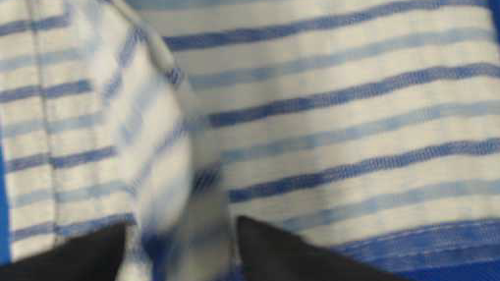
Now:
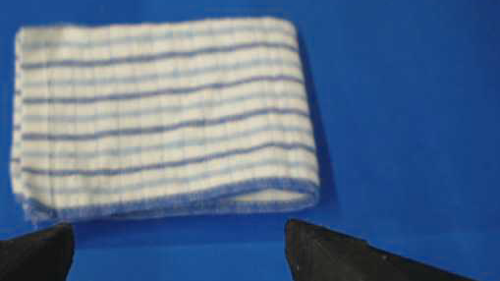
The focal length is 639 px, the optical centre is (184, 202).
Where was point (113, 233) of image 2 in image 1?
out of view
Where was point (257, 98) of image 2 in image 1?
[406, 48]
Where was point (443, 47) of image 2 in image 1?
out of view
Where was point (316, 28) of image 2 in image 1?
out of view
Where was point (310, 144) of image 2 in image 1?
out of view
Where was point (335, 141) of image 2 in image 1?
out of view
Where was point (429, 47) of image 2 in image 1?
out of view
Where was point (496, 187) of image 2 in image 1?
out of view
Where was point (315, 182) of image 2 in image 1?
out of view
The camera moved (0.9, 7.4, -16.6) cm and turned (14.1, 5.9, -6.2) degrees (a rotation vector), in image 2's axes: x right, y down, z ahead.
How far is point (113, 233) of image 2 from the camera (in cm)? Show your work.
Match in image 1: out of view, so can't triangulate
Estimated depth ~ 36.0 cm
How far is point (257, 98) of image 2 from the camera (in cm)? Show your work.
Match in image 1: (406, 48)
Lens distortion: small
With the camera's turn undone = (406, 48) rotated by (-14.1, -5.9, 6.2) degrees = (336, 230)
Parallax in y = 230 - 98 = 132 px
Pixels from centre = 230 - 202 = 28 px
Depth = (focal length * move down - pixels from centre * move ahead) / parallax = (639 * 7.4 - 28 * (-16.6)) / 132 = (4728.6 - (-464.8)) / 132 = 5193.4 / 132 = 39.3 cm
